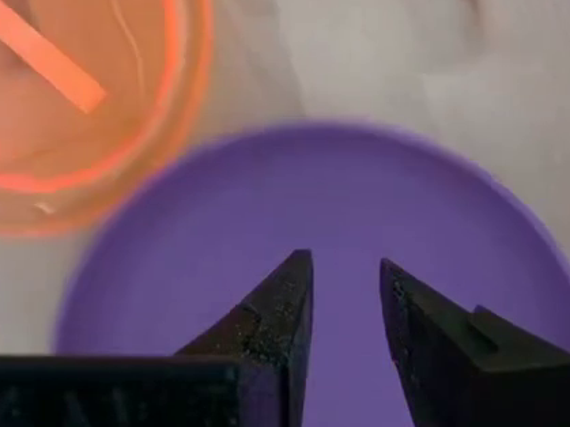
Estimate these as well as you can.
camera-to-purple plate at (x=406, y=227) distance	7 inches.
